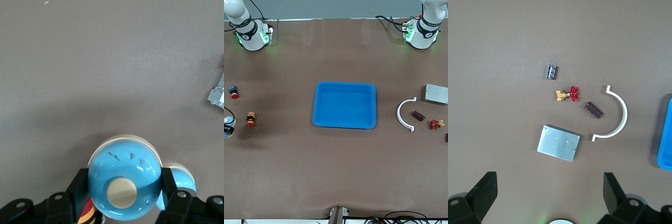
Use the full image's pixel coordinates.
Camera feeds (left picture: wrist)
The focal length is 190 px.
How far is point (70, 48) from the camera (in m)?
0.24
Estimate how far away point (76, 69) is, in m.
0.24
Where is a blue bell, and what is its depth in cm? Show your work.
Location: (123, 177)
Endpoints: (87, 177), (160, 177)
Size in pixels = 160 - 87 = 73 px
Actual size ~ 5.4 cm
Distance = focal length * actual size / size in pixels = 190 * 5.4 / 73 = 14.1 cm
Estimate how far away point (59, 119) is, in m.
0.25
